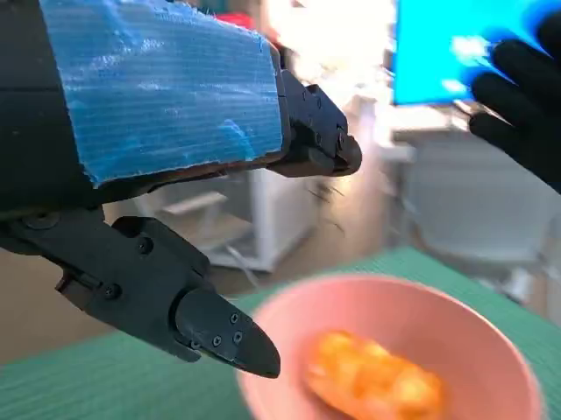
Is the surface at (353, 238) nearer the camera than the surface at (434, 294) is? Return a boolean.
=> False
Check whether the surface at (481, 234) lies at a greater depth than the surface at (308, 369). Return a boolean.
=> True
Do you think the surface at (543, 97) or the surface at (111, 360) is closer to the camera?
=> surface at (543, 97)
Let me know the depth of the surface at (540, 305). (Unit: centimeters) Number only.
=> 151.5
So how far is the surface at (308, 369) from the surface at (434, 294) (centimeters)? Number only.
=> 13.5
